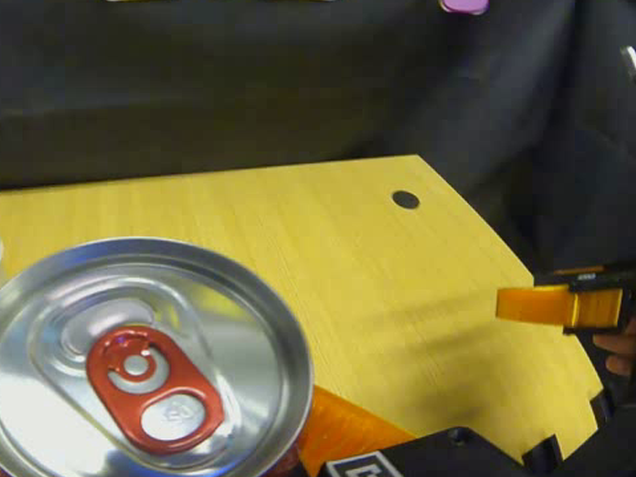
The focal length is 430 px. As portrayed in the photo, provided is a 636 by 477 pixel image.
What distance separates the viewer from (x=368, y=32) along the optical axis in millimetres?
584

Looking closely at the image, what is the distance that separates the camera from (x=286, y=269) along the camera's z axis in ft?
1.863

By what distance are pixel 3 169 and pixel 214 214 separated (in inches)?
12.78

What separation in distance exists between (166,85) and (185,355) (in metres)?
0.504

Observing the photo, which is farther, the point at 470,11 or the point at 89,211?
the point at 470,11

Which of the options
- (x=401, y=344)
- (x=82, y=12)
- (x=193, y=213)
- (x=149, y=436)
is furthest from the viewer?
(x=193, y=213)

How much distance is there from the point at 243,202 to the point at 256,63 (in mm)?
240

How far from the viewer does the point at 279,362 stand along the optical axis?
4.01 inches

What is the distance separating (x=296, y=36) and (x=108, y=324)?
55.6 cm

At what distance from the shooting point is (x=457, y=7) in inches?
24.22

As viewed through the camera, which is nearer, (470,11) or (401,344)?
(401,344)

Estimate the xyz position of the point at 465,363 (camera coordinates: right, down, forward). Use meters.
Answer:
(0.207, 0.181, 0.517)

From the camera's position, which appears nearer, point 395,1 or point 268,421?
point 268,421

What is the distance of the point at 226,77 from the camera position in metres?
0.527

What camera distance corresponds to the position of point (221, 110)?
566 millimetres

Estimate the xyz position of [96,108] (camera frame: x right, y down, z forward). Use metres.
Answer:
(-0.277, -0.192, 0.467)

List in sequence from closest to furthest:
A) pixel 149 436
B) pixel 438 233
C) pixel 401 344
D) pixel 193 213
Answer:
pixel 149 436 < pixel 401 344 < pixel 193 213 < pixel 438 233

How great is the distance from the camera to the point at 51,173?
1.709 ft

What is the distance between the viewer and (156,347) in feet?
0.298

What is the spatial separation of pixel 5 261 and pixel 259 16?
0.508 metres

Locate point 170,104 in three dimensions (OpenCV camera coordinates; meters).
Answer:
(-0.189, -0.205, 0.516)

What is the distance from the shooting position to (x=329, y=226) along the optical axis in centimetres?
65.0

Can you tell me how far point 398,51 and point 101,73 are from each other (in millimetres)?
468
